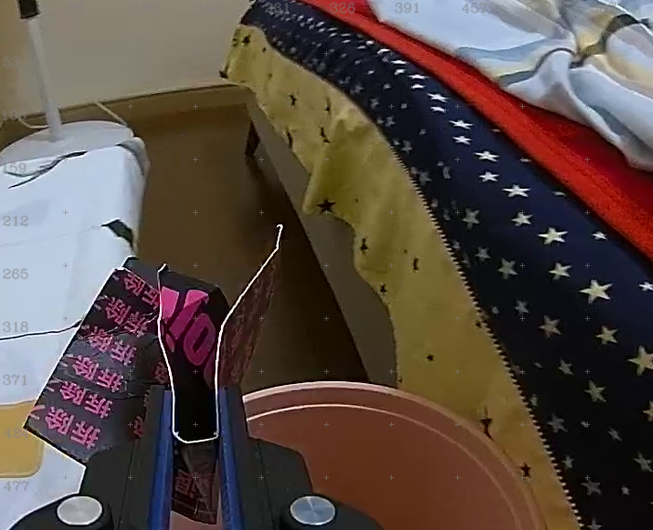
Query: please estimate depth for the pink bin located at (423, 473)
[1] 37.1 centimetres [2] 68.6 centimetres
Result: [1] 37.1 centimetres
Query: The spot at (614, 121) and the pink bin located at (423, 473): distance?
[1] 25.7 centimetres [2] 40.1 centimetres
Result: [1] 25.7 centimetres
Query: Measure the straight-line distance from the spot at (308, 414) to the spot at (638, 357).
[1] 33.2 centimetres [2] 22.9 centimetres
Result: [2] 22.9 centimetres
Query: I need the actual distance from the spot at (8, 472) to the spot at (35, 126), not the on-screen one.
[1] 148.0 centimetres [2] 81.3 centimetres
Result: [1] 148.0 centimetres
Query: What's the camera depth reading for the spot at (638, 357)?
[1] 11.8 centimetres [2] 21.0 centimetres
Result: [2] 21.0 centimetres
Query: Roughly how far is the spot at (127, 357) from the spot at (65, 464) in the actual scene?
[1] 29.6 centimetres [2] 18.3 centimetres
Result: [2] 18.3 centimetres
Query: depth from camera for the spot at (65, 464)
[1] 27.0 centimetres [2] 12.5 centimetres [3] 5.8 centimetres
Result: [1] 27.0 centimetres
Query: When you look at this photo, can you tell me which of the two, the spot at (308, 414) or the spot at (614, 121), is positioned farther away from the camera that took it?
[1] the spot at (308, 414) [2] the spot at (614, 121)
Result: [1] the spot at (308, 414)
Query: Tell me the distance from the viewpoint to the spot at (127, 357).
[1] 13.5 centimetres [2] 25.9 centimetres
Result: [1] 13.5 centimetres
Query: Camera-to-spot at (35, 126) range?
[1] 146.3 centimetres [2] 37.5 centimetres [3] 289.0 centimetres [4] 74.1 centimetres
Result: [1] 146.3 centimetres
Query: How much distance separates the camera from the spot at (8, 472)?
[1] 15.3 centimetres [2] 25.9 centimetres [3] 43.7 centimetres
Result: [2] 25.9 centimetres
